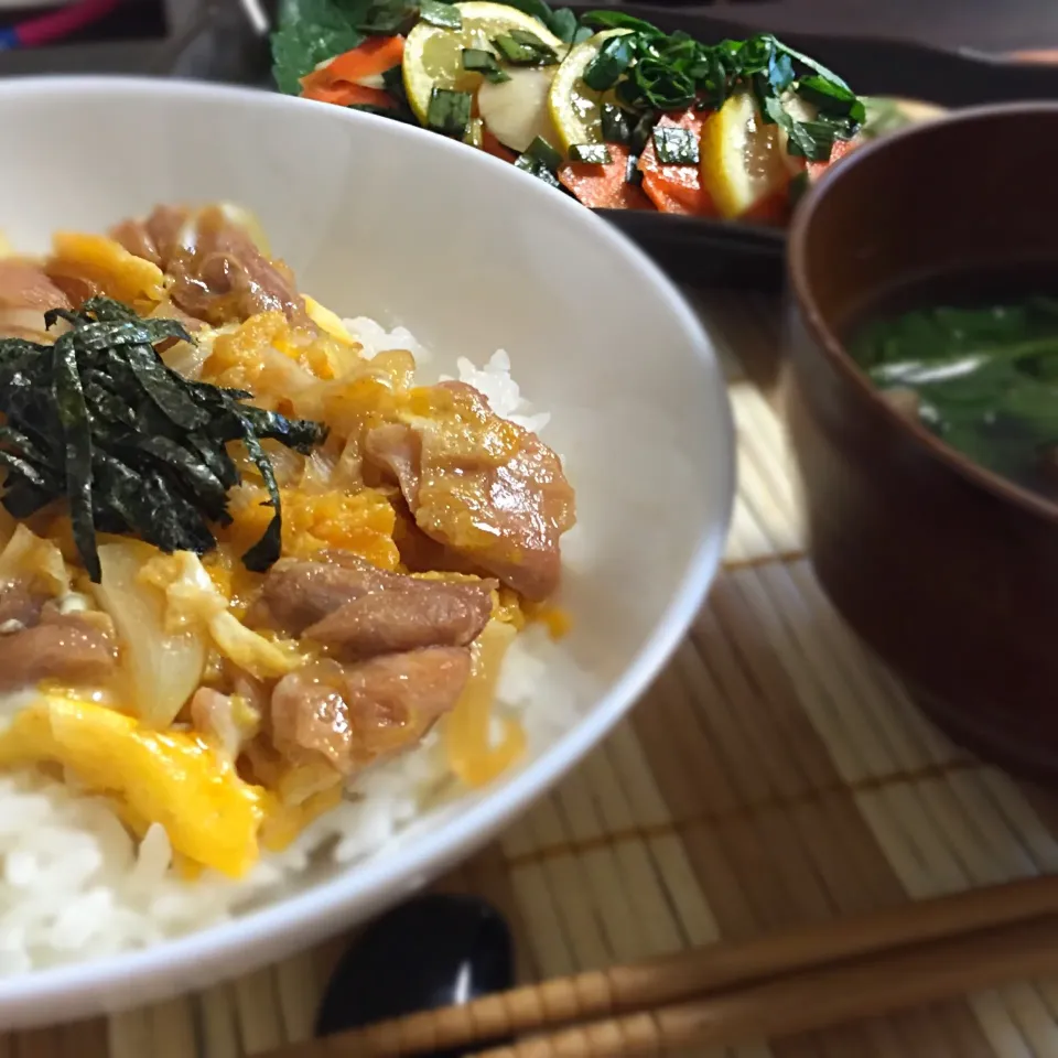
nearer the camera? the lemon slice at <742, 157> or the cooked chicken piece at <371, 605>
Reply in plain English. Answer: Going with the cooked chicken piece.
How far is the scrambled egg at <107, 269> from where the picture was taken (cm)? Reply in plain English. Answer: 41.4 cm from the camera.
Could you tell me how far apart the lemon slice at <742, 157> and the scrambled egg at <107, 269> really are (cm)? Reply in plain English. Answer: Around 20.1 cm, point to point.
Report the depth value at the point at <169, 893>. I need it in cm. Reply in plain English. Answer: The depth is 34.1 cm.
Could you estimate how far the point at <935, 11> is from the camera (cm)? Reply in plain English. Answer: 63.3 cm, roughly.
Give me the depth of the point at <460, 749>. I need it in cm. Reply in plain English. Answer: About 35.7 cm from the camera.
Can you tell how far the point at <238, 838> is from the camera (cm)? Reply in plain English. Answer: Roughly 33.8 cm from the viewpoint.
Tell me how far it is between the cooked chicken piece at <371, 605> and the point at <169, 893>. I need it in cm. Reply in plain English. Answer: approx 7.2 cm
